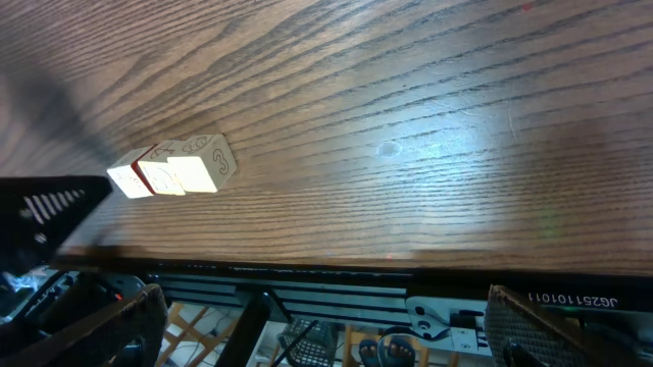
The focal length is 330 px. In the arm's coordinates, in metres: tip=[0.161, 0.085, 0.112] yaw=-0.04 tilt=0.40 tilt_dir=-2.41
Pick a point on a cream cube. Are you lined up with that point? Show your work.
Cream cube: at (202, 162)
Spot straight below the gripper: (388, 110)
Gap right in the image ≈ -0.111 m
Gap up in the image ≈ -0.041 m
Image right, in the arm's axes = (cos(yaw), sin(yaw)) = (cos(-0.04), sin(-0.04)) = (0.999, -0.040)
Image up, in the arm's axes = (-sin(yaw), cos(yaw)) = (0.040, 0.999)
Move = gap right × image right + gap up × image up = -0.111 × (0.999, -0.040) + (-0.041) × (0.040, 0.999) = (-0.113, -0.037) m
Goal = tip + move = (0.161, 0.085) + (-0.113, -0.037) = (0.048, 0.048) m
Distance to move = √((-0.113)² + (-0.037)²) = 0.119 m
Lined up (within 0.02 m)? 0.119 ≥ 0.02, so no
